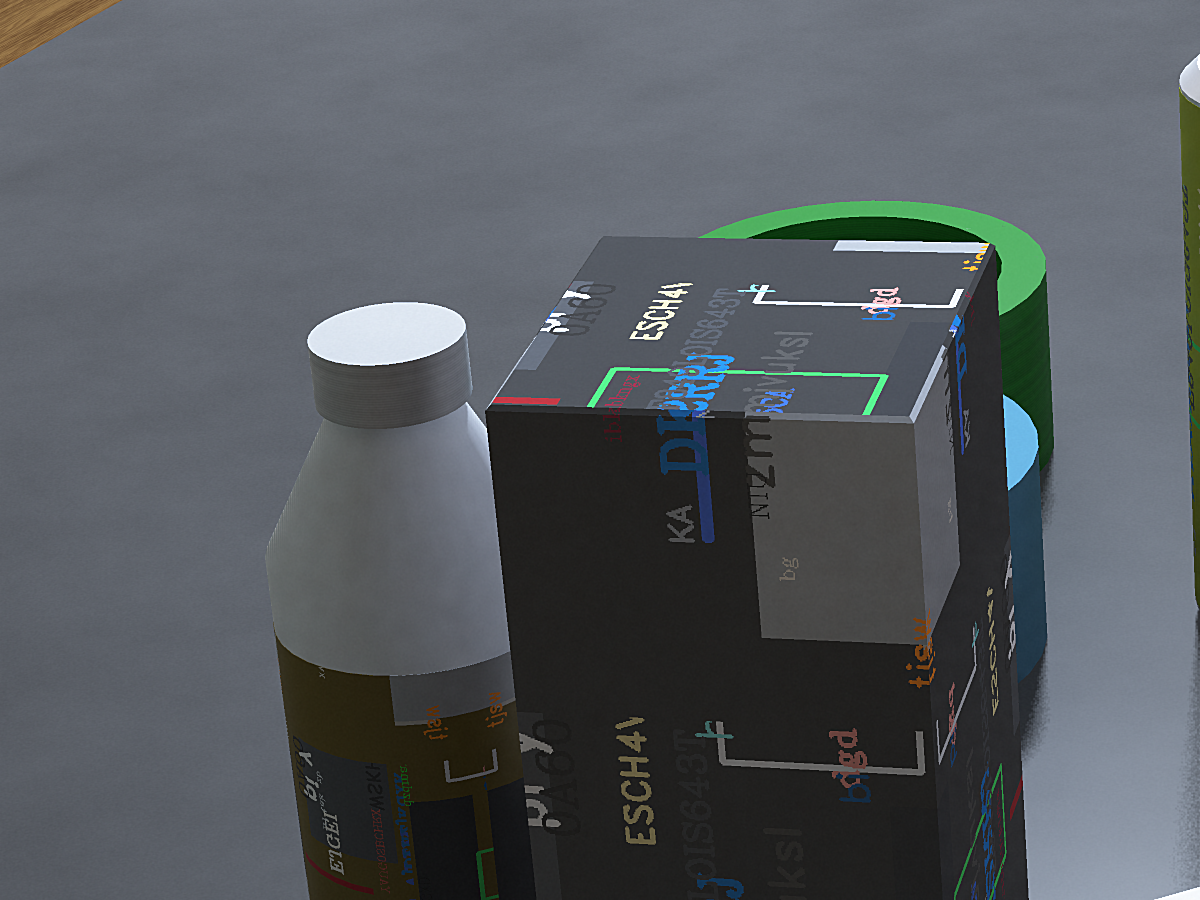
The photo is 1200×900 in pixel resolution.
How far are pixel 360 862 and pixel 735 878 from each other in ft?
0.49

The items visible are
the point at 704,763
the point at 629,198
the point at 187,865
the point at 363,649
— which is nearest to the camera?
the point at 704,763

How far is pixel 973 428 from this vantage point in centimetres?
70.1

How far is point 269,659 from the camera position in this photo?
1.01m

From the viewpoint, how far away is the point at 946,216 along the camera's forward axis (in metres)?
1.10

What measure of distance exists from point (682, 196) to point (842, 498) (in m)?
0.60

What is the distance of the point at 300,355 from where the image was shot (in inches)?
46.26

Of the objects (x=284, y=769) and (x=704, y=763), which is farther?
(x=284, y=769)

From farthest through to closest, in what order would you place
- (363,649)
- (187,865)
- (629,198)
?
1. (629,198)
2. (187,865)
3. (363,649)

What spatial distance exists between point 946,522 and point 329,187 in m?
0.63

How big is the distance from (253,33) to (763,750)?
78.1 centimetres

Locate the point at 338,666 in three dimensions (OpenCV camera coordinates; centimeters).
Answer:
(-4.9, 4.1, 81.2)

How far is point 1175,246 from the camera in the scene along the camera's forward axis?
1.19 metres

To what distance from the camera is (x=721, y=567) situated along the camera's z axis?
0.67 meters

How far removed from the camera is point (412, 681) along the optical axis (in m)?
0.81

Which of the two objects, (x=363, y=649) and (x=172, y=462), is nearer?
(x=363, y=649)

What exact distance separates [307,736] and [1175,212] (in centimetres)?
46.3

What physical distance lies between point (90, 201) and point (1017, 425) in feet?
1.35

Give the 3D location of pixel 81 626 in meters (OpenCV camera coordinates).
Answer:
(-0.125, 0.042, 1.034)

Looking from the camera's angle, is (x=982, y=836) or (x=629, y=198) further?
(x=629, y=198)

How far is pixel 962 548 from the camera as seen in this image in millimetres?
695

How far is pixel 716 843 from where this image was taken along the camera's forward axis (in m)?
0.69

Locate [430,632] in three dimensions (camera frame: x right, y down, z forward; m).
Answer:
(-0.032, 0.034, 0.805)
